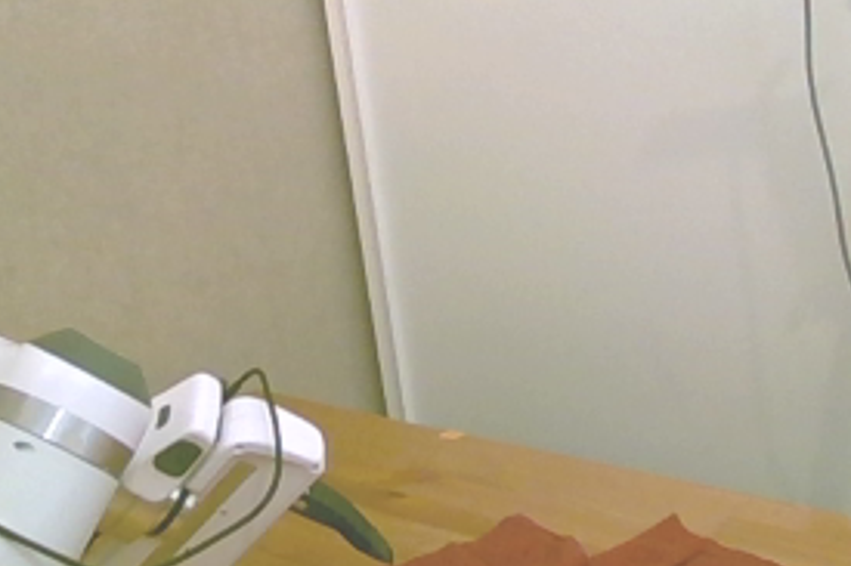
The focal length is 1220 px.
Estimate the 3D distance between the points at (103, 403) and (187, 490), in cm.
15.0
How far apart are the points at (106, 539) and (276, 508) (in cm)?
13.0
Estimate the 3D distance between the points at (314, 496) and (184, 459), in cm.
10.3
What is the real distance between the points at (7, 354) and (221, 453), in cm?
15.5
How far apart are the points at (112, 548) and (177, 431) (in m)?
0.126
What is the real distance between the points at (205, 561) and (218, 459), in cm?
10.4
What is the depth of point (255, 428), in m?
0.818
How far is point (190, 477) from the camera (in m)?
0.822
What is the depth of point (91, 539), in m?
0.718
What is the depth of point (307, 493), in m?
0.858
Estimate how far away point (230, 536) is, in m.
0.864
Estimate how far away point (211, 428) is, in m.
0.800
